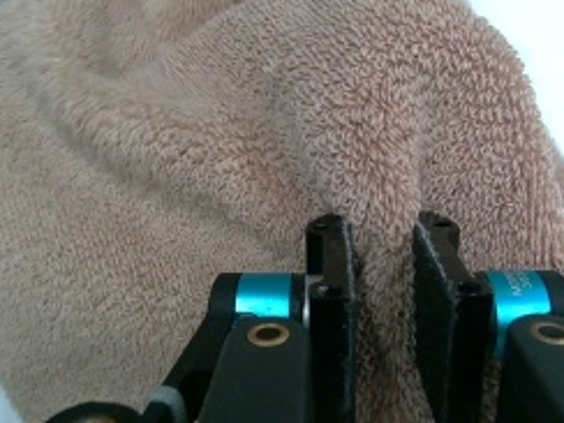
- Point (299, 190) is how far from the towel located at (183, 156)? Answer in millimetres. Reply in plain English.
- Best guess: 36 mm.
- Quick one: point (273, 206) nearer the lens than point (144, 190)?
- yes
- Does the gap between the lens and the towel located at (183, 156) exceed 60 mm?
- yes
